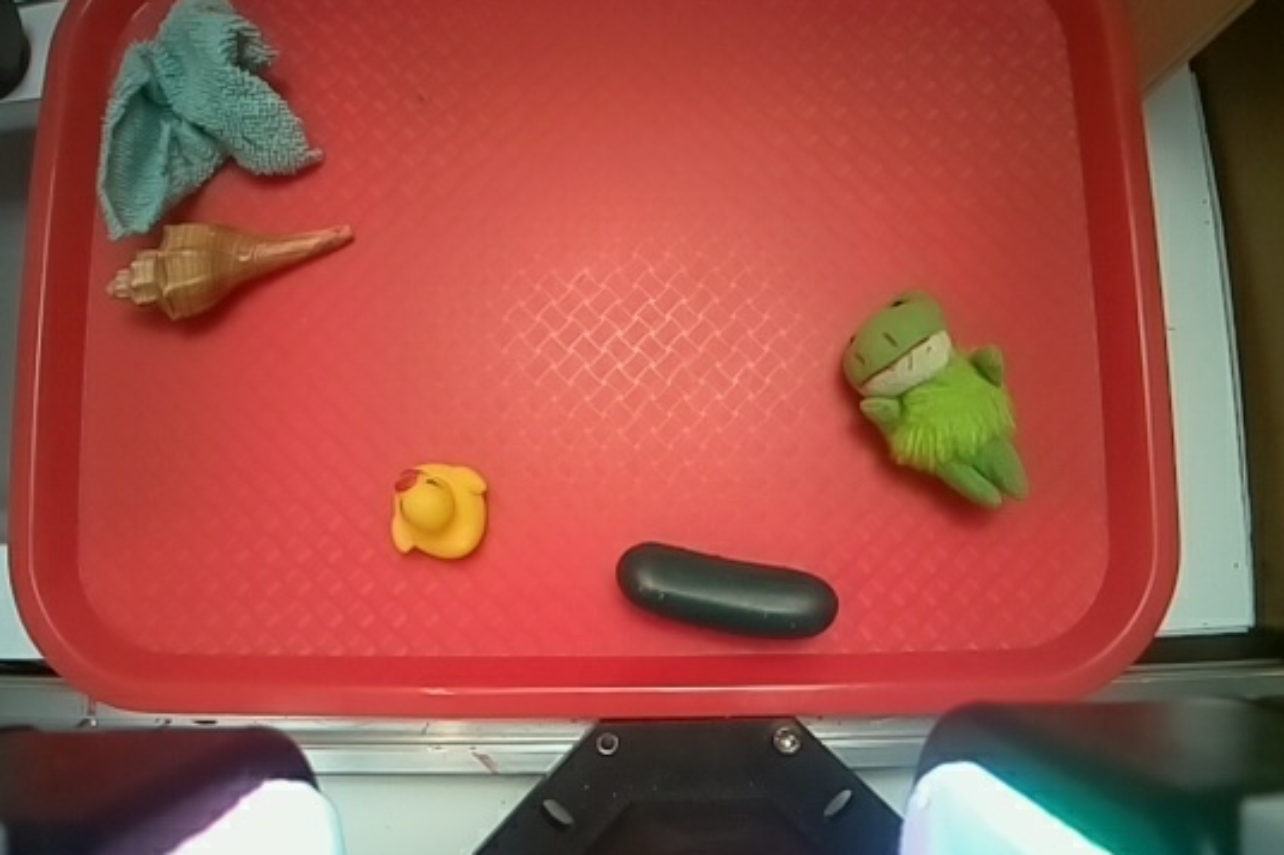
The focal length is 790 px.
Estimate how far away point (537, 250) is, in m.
0.328
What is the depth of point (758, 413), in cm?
32.3
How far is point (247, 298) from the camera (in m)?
0.327
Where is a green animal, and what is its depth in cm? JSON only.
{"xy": [937, 393], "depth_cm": 29.2}
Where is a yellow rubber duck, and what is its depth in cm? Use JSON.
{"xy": [439, 511], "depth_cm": 30.5}
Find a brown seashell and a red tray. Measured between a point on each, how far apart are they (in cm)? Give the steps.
Brown seashell: pixel (216, 269), depth ≈ 31.6 cm
Red tray: pixel (583, 147), depth ≈ 33.1 cm
Difference across the image ≈ 15.9 cm
Depth difference = 33.1 - 31.6 = 1.5 cm
Total distance = sqrt(difference across the image^2 + depth difference^2) = sqrt(15.9^2 + 1.5^2) = 16.0 cm
